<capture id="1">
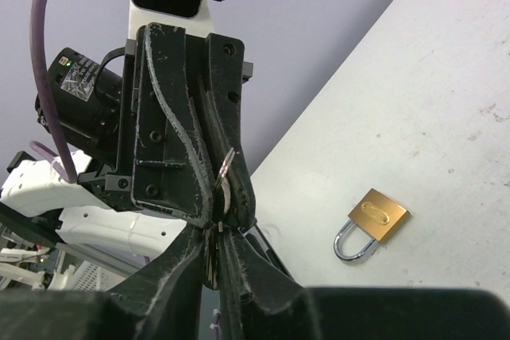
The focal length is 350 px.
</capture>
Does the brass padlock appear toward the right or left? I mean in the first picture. right
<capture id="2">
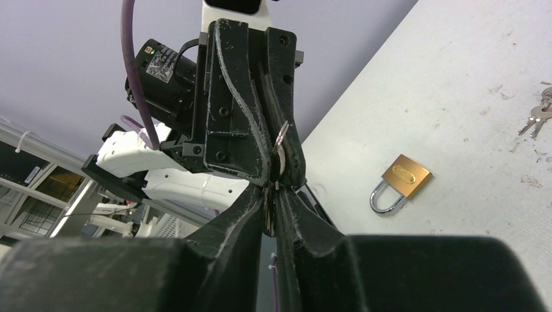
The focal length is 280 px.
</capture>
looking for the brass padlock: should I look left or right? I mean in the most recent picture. right
